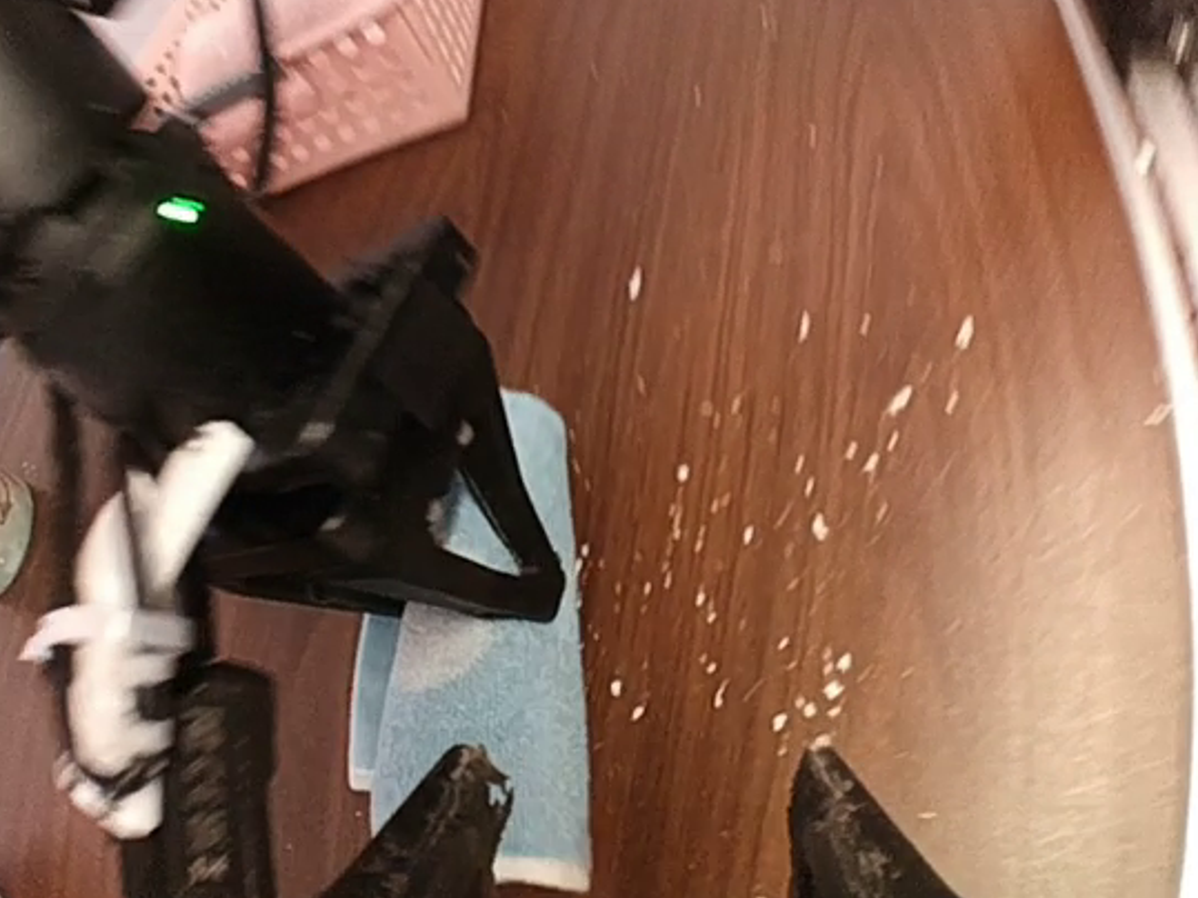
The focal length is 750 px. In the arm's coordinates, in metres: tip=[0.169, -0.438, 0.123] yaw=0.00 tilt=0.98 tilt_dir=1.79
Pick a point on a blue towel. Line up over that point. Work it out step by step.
Blue towel: at (445, 681)
Spot straight below the gripper: (759, 784)
Error right in the picture ≈ -0.069 m
Error up in the picture ≈ 0.024 m
Picture right, in the arm's axes = (cos(yaw), sin(yaw)) = (cos(0.00), sin(0.00)) = (1.000, 0.000)
Picture up, in the arm's axes = (-sin(yaw), cos(yaw)) = (0.000, 1.000)
Move = error right × picture right + error up × picture up = -0.069 × (1.000, 0.000) + 0.024 × (0.000, 1.000) = (-0.069, 0.024) m
Target = tip + move = (0.169, -0.438) + (-0.069, 0.024) = (0.100, -0.414) m
Distance to move = √((-0.069)² + 0.024²) = 0.073 m
Lined up to begin with (within 0.02 m)? 0.073 ≥ 0.02, so no
